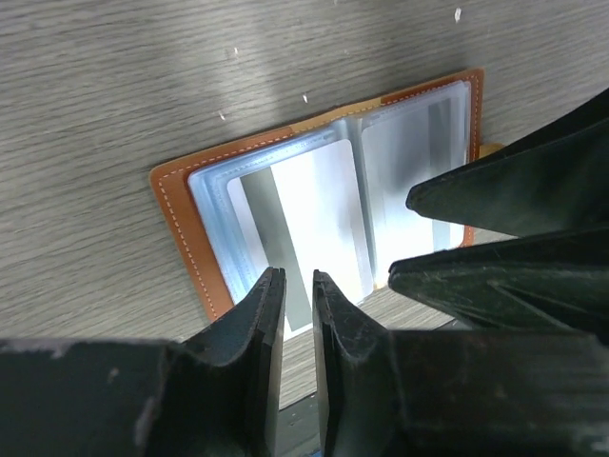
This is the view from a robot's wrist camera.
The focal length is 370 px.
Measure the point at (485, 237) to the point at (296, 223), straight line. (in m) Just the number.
0.139
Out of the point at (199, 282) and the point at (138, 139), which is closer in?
point at (138, 139)
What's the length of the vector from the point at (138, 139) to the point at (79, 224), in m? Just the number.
0.038
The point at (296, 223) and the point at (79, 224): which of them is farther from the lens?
point at (296, 223)
